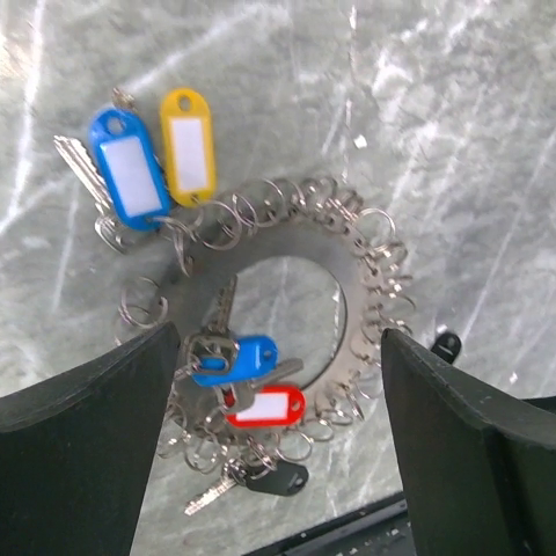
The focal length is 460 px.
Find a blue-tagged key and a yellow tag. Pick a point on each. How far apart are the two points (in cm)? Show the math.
Blue-tagged key: pixel (117, 136), depth ≈ 17.8 cm
Yellow tag: pixel (184, 109), depth ≈ 18.9 cm
Offset across the image ≈ 2.8 cm
Depth offset = 18.9 − 17.8 = 1.1 cm
Distance = √(offset across the image² + depth offset²) = √(2.8² + 1.1²) = 3.0 cm
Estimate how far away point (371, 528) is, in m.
0.347
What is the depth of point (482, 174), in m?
0.279
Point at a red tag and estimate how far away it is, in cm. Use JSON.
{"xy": [279, 405], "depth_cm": 25.6}
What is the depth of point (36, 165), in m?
0.173
